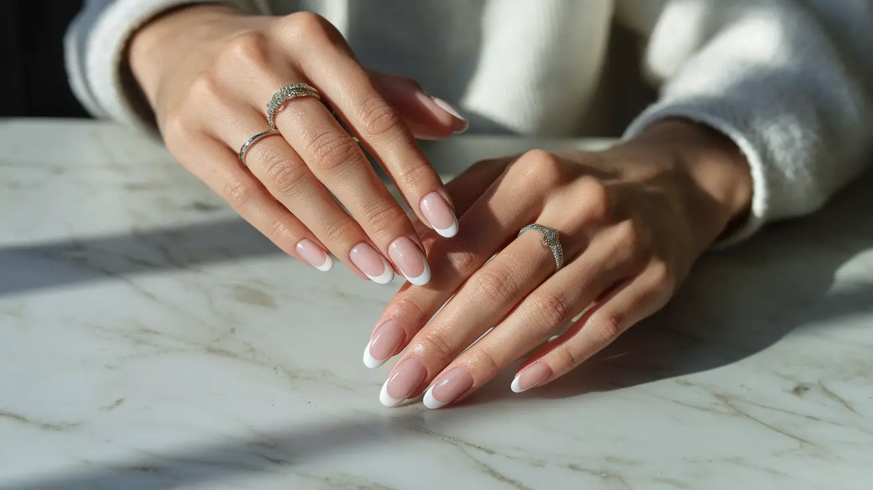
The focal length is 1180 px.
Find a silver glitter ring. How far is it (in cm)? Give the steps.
Pixel: (289, 96)
Endpoints: (267, 112), (310, 84)
Span in pixels = √((310 - 267)² + (112 - 84)²) = 51 px
Actual span ≈ 1.9 cm
Distance = focal length × actual span / span in pixels = 1180 × 1.9 / 51 = 44.0 cm
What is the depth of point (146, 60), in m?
0.54
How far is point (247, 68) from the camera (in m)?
0.45
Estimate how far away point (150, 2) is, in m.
0.54
